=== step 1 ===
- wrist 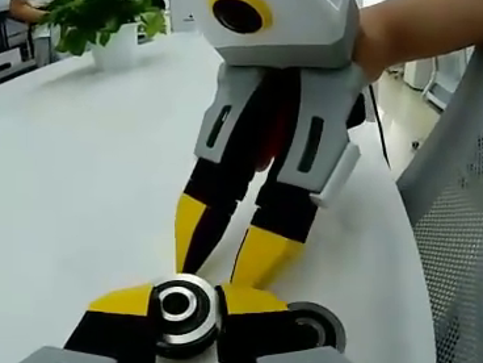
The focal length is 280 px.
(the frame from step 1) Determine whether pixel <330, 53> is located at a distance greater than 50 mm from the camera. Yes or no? Yes
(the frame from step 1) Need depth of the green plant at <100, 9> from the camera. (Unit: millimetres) About 543 mm.
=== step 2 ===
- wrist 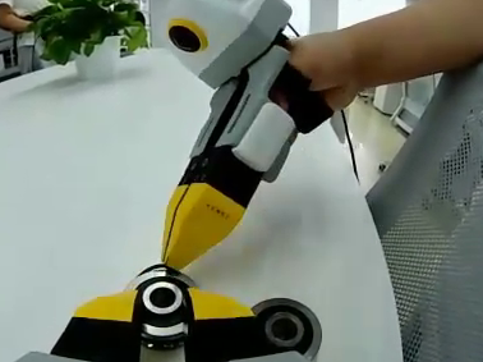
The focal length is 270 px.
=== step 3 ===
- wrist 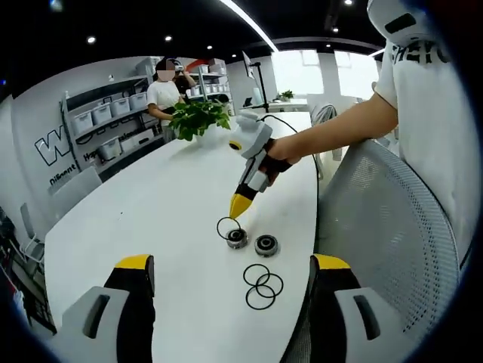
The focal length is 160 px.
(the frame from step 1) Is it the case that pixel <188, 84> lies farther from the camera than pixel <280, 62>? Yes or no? Yes
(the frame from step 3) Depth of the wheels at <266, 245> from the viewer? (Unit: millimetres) Its depth is about 265 mm.
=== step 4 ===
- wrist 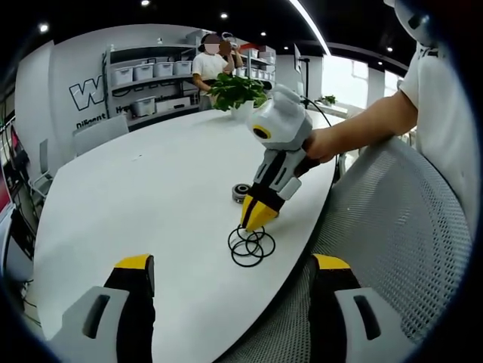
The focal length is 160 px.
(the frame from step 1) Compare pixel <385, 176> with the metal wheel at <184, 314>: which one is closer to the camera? Looks like the metal wheel at <184, 314>.
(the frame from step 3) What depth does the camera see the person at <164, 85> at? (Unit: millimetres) Looks like 1445 mm.
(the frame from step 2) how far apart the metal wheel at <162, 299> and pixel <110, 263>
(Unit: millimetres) I'd say 54 mm.
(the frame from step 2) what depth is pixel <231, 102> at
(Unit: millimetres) Approximately 171 mm.
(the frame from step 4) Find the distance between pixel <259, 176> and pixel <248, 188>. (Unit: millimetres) It's about 66 mm.
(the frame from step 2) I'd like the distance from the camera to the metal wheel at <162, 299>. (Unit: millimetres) Somewhere near 122 mm.
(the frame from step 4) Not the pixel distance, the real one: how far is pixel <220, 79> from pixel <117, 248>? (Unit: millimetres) Looks like 963 mm.
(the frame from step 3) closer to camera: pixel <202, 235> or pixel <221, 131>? Should be pixel <202, 235>.
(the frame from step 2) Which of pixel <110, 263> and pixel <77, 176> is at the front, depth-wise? Pixel <110, 263>, it seems.
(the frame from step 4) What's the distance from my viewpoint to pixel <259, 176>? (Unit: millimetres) Looks like 246 mm.
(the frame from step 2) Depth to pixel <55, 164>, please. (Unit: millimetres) It's roughly 245 mm from the lens.
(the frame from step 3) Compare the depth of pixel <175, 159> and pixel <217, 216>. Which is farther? pixel <175, 159>
